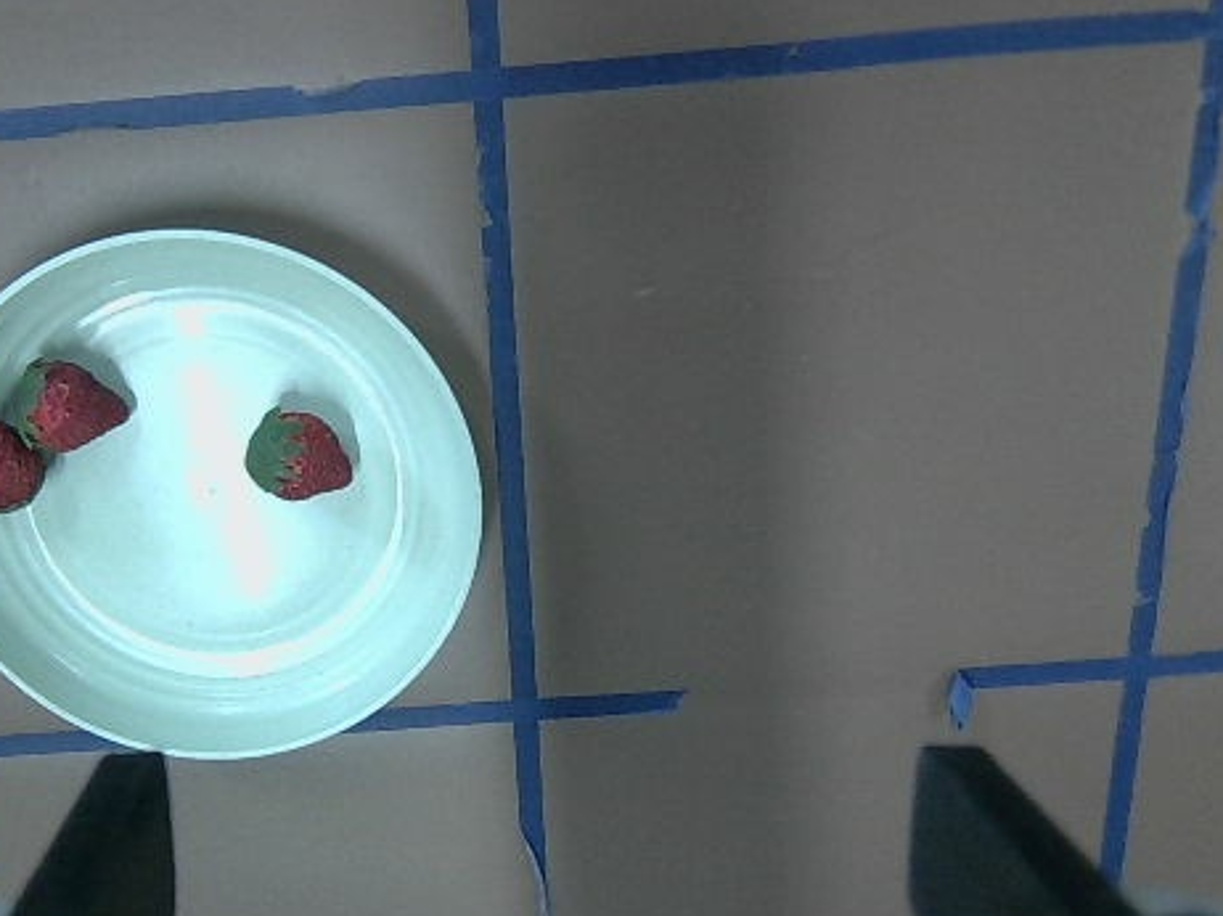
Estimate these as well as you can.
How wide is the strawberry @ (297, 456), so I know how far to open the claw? roughly 3.3cm
